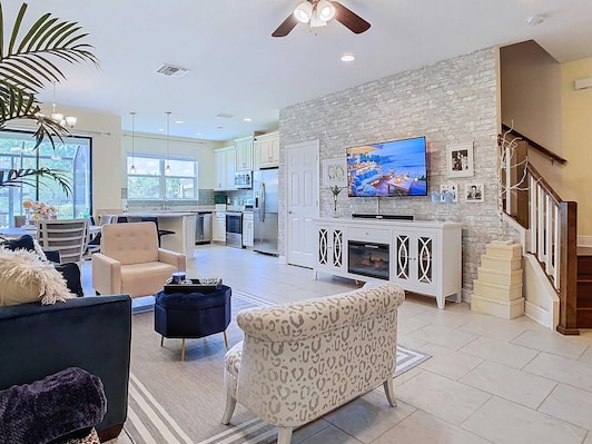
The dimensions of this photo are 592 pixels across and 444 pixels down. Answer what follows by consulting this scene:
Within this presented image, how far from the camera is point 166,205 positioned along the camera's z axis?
969cm

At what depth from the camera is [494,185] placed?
13.2 ft

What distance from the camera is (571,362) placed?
2720 mm

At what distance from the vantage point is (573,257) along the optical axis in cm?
323

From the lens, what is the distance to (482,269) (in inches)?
154

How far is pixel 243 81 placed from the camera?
5.12 metres

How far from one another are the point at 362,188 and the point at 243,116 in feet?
10.8

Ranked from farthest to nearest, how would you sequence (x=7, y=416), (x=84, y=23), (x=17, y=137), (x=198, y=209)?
1. (x=198, y=209)
2. (x=17, y=137)
3. (x=84, y=23)
4. (x=7, y=416)

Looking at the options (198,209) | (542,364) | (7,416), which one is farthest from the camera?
(198,209)

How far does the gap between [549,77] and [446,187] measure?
2139 mm

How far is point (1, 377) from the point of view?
1.58 meters

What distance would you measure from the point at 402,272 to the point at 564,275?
1593 mm

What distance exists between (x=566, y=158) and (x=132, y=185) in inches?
343

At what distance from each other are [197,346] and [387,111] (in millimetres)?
3766

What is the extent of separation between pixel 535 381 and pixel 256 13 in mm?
3567

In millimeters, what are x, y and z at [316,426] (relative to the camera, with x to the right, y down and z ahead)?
(111, 1087, 2029)

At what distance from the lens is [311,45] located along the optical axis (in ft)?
12.8

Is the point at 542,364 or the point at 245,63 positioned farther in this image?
the point at 245,63

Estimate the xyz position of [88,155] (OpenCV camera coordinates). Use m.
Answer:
(-3.91, -1.27, 7.04)

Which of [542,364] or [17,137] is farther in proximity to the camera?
[17,137]

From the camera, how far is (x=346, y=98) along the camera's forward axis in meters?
5.56

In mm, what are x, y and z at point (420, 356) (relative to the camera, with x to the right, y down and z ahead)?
(947, 1021, 2864)

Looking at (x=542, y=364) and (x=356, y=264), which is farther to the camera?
(x=356, y=264)
